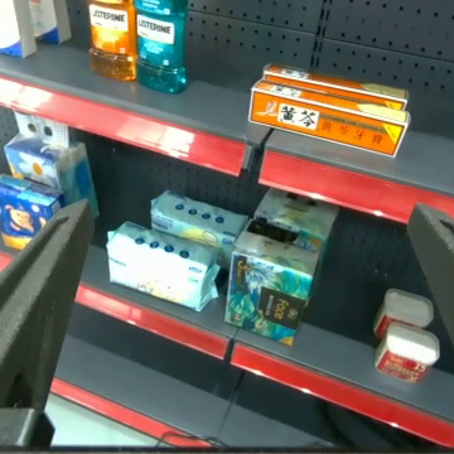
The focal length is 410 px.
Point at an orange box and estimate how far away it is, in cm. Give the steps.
Position in the image: (362, 125)
Endpoints: (251, 97), (404, 135)
Span in pixels = √((404 - 251)² + (135 - 97)²) = 158 px
Real span ≈ 18.6 cm
Distance from the camera = focal length × real span / span in pixels = 410 × 18.6 / 158 = 48.3 cm
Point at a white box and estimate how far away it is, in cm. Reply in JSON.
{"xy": [3, 32], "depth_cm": 60.3}
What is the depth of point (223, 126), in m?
0.506
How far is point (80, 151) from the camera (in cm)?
83.3
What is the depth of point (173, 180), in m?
0.912
